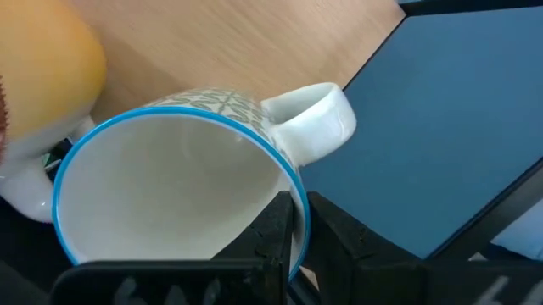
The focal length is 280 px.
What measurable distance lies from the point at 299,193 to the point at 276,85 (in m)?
0.12

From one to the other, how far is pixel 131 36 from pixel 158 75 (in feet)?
0.09

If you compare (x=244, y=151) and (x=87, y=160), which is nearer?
(x=87, y=160)

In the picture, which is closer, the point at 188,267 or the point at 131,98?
the point at 188,267

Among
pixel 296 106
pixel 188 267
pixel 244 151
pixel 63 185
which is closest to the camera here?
pixel 188 267

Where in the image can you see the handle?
(310,123)

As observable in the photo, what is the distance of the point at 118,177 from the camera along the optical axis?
110 mm

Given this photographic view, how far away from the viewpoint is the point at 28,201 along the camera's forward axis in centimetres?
11.5

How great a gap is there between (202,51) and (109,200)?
0.11 meters

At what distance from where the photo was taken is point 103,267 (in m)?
0.04

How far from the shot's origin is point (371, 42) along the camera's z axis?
19.1 centimetres

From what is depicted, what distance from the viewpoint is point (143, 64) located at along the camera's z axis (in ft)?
0.58

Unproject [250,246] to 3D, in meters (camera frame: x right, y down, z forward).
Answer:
(-0.005, 0.021, 0.063)

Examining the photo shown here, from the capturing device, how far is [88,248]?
96mm

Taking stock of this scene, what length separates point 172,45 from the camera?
174mm

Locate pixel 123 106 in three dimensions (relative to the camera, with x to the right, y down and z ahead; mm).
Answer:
(-103, -34, 187)

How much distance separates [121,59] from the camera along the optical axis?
0.18m

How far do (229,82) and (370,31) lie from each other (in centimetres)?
10.3
